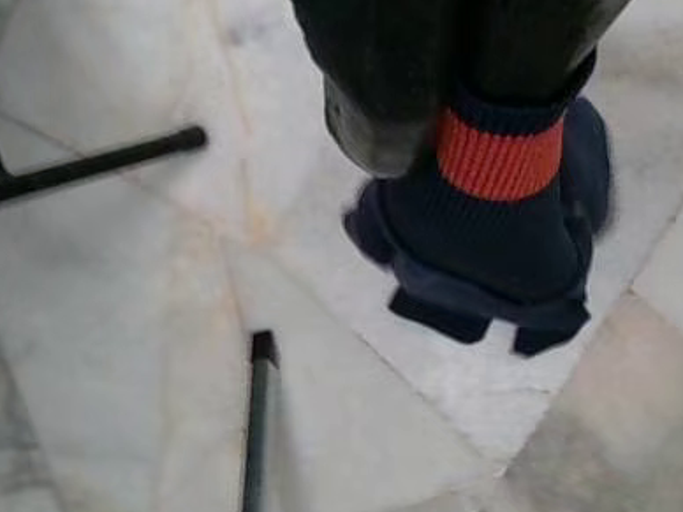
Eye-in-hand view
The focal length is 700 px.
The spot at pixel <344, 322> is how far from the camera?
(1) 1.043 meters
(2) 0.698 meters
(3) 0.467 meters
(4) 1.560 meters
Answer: (2) 0.698 meters
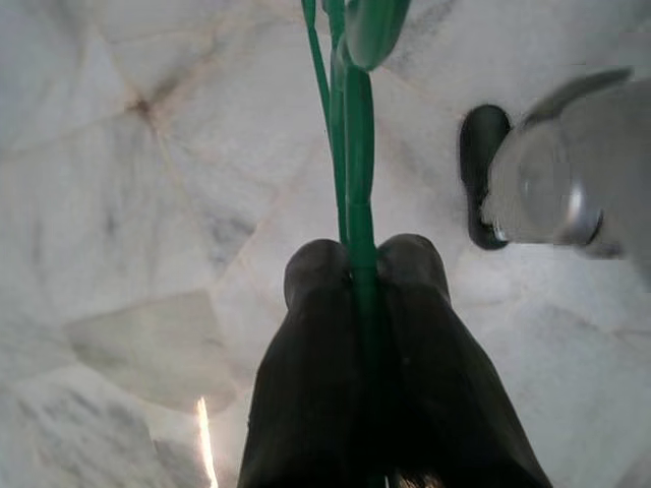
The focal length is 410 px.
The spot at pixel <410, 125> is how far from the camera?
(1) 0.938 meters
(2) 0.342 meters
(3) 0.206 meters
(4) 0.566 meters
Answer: (4) 0.566 meters
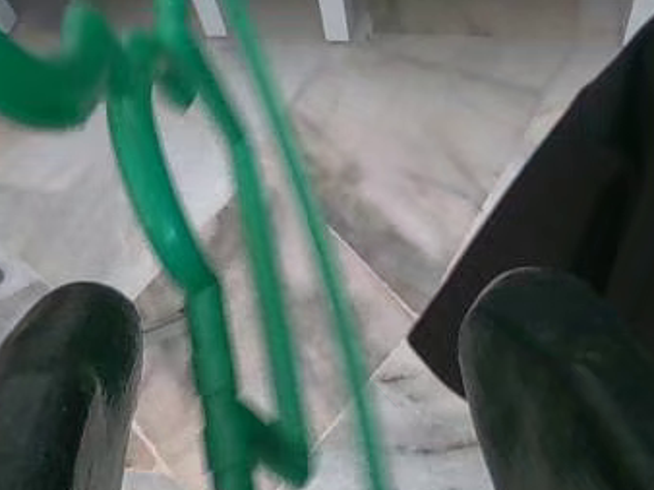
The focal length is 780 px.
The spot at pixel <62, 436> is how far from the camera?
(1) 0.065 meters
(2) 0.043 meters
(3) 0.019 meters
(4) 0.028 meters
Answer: (1) 0.065 meters
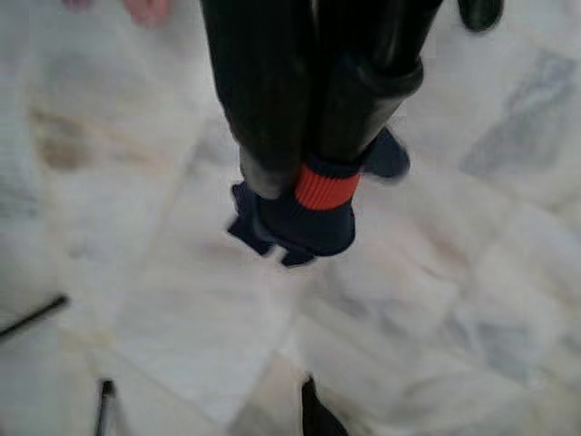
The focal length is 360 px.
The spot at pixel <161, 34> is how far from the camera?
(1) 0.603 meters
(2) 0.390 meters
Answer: (1) 0.603 meters
